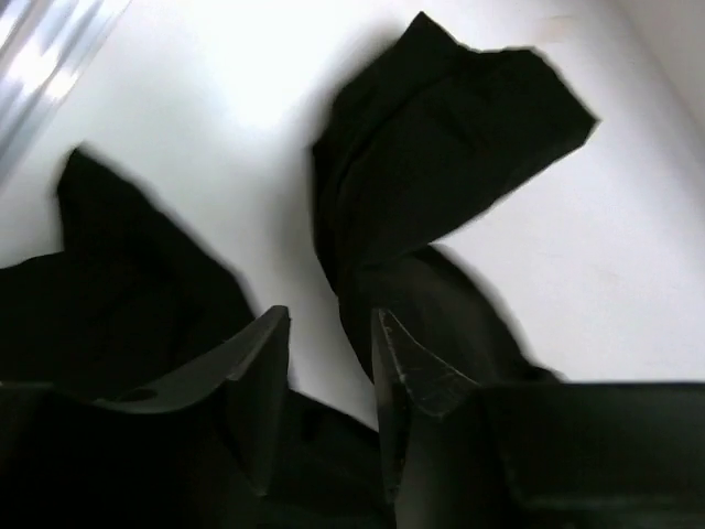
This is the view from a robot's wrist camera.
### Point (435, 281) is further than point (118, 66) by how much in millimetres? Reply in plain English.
The depth offset of point (435, 281) relative to point (118, 66) is 107 mm.

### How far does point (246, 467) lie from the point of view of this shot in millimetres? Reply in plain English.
Point (246, 467) appears at a camera distance of 95 mm.

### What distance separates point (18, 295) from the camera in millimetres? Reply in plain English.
Seen from the camera, point (18, 295) lies at a depth of 294 mm.

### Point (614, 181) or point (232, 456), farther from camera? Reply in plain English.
Of the pair point (614, 181) and point (232, 456), the one farther out is point (614, 181).

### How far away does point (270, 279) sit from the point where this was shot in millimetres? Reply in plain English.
The camera's distance to point (270, 279) comes out to 359 mm.

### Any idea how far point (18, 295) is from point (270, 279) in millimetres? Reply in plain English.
The distance separating point (18, 295) and point (270, 279) is roughly 176 mm.

